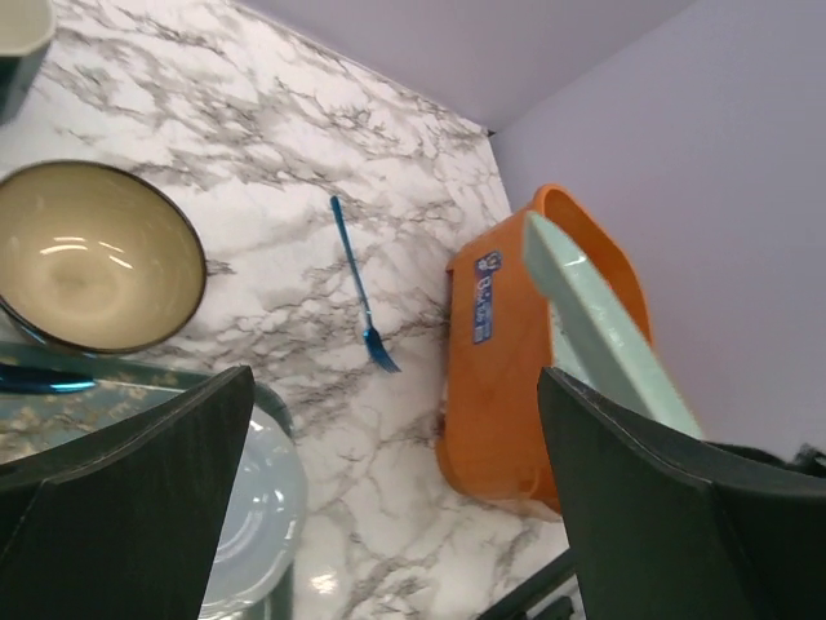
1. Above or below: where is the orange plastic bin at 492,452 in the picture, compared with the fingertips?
Below.
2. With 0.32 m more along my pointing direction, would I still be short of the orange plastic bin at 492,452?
No.
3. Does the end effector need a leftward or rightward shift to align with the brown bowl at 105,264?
Left.
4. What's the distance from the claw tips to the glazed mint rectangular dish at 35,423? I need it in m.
0.285 m.
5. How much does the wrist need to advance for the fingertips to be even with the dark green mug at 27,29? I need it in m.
0.225 m.
